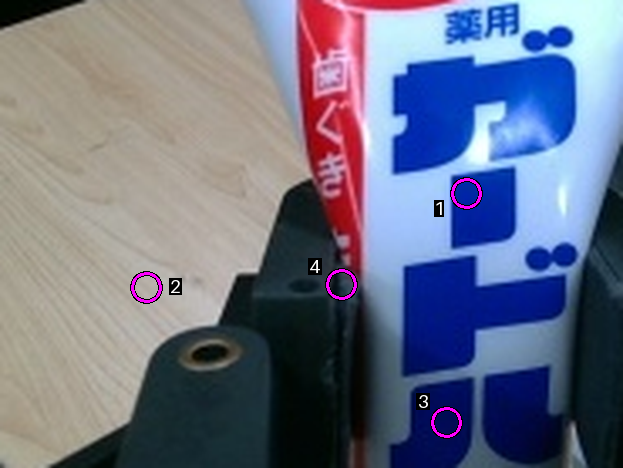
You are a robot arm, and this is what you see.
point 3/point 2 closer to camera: point 3
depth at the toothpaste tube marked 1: 7.7 centimeters
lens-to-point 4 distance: 8.0 centimeters
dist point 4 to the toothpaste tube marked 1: 1.7 centimeters
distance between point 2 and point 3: 32.8 centimeters
